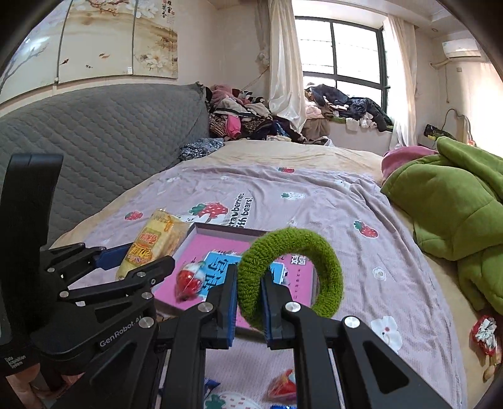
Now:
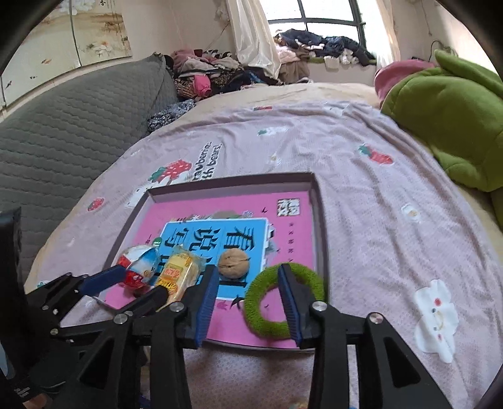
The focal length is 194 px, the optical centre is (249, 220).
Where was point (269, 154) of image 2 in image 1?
[289, 217]
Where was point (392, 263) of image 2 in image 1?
[359, 302]
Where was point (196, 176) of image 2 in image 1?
[232, 221]
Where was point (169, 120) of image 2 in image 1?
[200, 154]
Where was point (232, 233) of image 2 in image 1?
hidden
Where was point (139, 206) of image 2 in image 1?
[187, 234]
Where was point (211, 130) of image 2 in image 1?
[243, 181]
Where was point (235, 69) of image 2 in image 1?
[265, 117]
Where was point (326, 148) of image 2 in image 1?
[331, 219]
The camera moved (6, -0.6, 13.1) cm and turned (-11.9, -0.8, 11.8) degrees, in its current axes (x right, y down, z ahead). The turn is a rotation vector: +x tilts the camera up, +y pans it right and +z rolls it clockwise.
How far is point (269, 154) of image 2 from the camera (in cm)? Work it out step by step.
In image 1: (289, 217)
Lens distortion: small
Corrected for the turn = (289, 217) rotated by (11.9, 0.8, -11.8) degrees = (287, 167)
Disparity in x = 287 − 269 = 18 px
Pixels from centre = 287 − 249 = 38 px
Depth = (focal length × move right − pixels from centre × move ahead) / disparity = (194 × 6 − 38 × 13.1) / 18 = (1164 − 497.8) / 18 = 666.2 / 18 = 37.0 cm
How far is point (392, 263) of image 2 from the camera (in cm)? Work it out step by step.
In image 1: (359, 302)
Lens distortion: too large to triangulate
Depth by eye ≈ 16.7 cm
